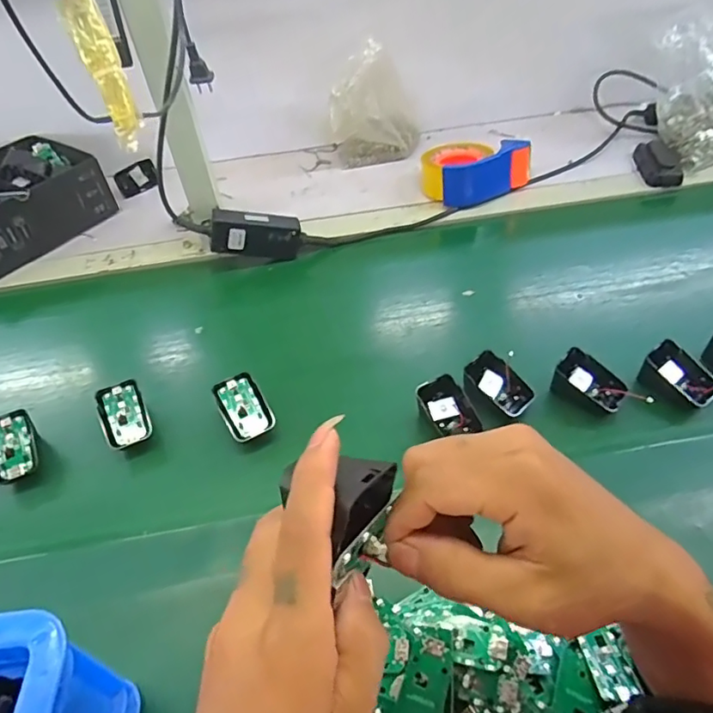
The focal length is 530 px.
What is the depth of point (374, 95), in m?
0.810
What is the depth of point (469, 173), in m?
0.764
